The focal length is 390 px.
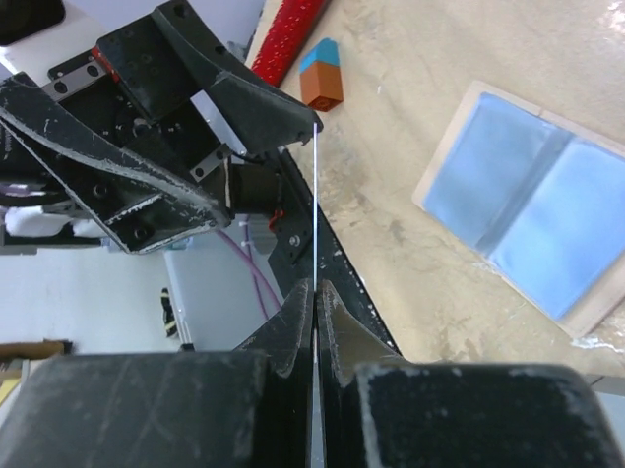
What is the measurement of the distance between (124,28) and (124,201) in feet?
0.329

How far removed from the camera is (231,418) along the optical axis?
3.1cm

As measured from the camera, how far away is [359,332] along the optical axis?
3.53 inches

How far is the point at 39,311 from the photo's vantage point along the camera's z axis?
228.0 cm

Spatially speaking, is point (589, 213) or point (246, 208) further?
point (246, 208)

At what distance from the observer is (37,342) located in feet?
7.001

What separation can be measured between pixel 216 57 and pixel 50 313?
2.623m

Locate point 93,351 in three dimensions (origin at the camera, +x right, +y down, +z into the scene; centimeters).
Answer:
(-129.2, 69.3, 226.9)

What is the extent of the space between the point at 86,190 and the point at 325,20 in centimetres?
34.1

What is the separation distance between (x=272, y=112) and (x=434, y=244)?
17.4cm

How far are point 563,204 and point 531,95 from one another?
0.077 meters

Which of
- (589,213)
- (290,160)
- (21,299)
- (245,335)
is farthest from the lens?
(21,299)

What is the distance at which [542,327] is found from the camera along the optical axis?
244 mm

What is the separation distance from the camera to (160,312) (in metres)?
2.591

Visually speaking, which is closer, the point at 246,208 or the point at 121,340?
the point at 246,208

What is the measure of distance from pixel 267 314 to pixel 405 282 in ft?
0.830

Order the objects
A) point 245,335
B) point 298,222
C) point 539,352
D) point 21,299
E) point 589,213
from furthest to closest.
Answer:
point 21,299 → point 245,335 → point 298,222 → point 539,352 → point 589,213

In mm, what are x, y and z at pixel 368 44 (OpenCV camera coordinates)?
(54, -182, 372)

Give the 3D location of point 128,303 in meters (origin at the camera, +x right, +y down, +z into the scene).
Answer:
(-1.205, 0.455, 2.535)

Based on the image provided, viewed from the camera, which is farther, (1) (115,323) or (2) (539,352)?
(1) (115,323)

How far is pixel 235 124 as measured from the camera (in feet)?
0.791

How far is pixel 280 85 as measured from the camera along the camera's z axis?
1.663 ft

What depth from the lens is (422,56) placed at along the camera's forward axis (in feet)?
1.049
